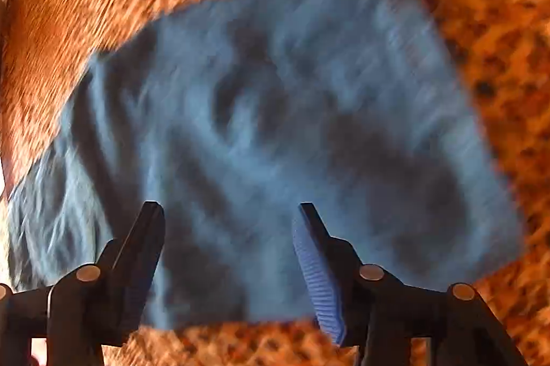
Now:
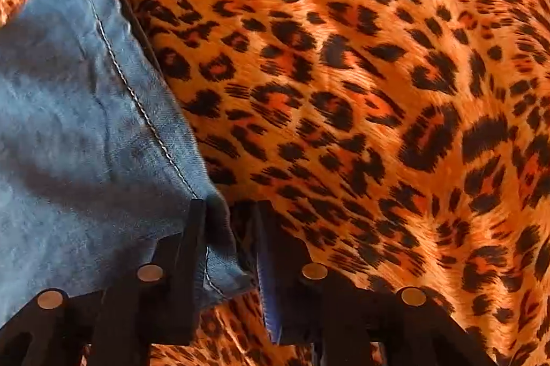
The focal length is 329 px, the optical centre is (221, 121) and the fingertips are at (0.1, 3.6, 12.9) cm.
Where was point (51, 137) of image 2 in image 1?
[326, 113]
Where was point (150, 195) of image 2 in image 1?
[440, 178]
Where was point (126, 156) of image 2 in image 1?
[419, 141]
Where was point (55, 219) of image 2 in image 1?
[339, 199]
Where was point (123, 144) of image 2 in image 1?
[417, 130]
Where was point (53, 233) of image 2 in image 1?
[334, 212]
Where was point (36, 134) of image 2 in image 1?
[303, 108]
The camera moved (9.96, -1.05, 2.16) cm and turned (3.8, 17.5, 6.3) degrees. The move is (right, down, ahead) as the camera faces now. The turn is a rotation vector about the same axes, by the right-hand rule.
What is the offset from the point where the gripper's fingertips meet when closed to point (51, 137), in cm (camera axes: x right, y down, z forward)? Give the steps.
Same point in image 1: (326, 113)
Lens distortion: too large to triangulate
Depth by eye ≈ 16.3 cm
Right of the camera ≈ -9.3 cm
Down from the camera ≈ 0.9 cm
From the fingertips = (right, down, depth) - fingertips = (-9.3, 0.9, 16.3) - (0.1, 3.6, 12.9) = (-9.4, -2.7, 3.4) cm
Between the fingers? no
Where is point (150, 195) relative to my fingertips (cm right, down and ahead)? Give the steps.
Same point in image 1: (440, 178)
Lens distortion: too large to triangulate
Depth by eye ≈ 14.0 cm
Right of the camera = (x - centre x) * depth / focal length = (150 - 221) * 14.0 / 329 = -3.0 cm
Down from the camera = (y - centre y) * depth / focal length = (195 - 121) * 14.0 / 329 = 3.1 cm
From the fingertips = (right, down, depth) - fingertips = (-3.0, 3.1, 14.0) - (0.1, 3.6, 12.9) = (-3.1, -0.5, 1.1) cm
Between the fingers? maybe
